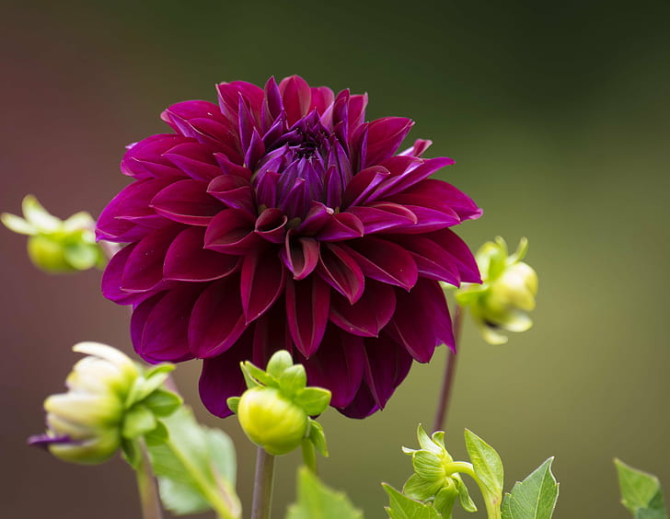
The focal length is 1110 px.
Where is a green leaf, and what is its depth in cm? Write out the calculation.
Position in the image: (195, 467)
Edge pixels: (171, 414), (222, 517)
Apparent size = sqrt((222 - 171)**2 + (517 - 414)**2) = 115 px
Real size ~ 3.2 cm
Distance = focal length * real size / apparent size = 1110 * 3.2 / 115 = 30.9 cm
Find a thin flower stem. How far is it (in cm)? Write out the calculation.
Position in the image: (448, 374)
Edge pixels: (438, 430), (460, 307)
Apparent size = sqrt((460 - 438)**2 + (430 - 307)**2) = 125 px
Real size ~ 5.0 cm
Distance = focal length * real size / apparent size = 1110 * 5.0 / 125 = 44.4 cm
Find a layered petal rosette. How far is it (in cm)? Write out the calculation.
Position in the image: (288, 242)
Edge pixels: (109, 206), (479, 281)
Apparent size = sqrt((479 - 109)**2 + (281 - 206)**2) = 378 px
Real size ~ 12.3 cm
Distance = focal length * real size / apparent size = 1110 * 12.3 / 378 = 36.1 cm
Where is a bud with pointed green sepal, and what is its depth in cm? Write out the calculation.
Position in the image: (106, 407)
Edge pixels: (30, 444), (172, 368)
Apparent size = sqrt((172 - 30)**2 + (444 - 368)**2) = 161 px
Real size ~ 4.2 cm
Distance = focal length * real size / apparent size = 1110 * 4.2 / 161 = 29.0 cm
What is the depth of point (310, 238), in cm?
36.9
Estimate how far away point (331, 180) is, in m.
0.38
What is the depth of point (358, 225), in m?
0.36
